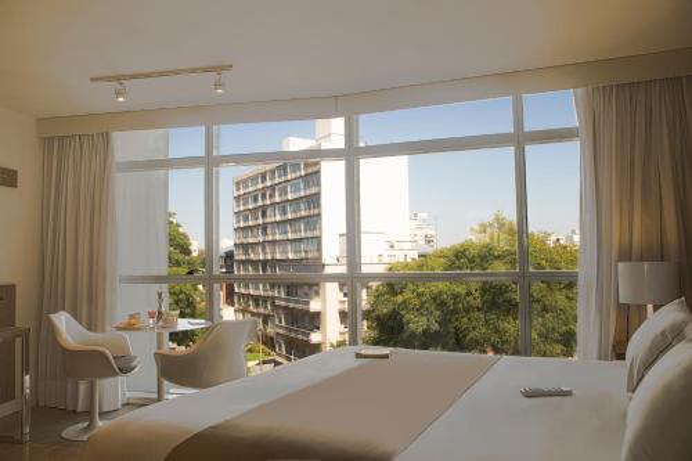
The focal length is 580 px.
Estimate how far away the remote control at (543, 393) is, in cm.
237.7
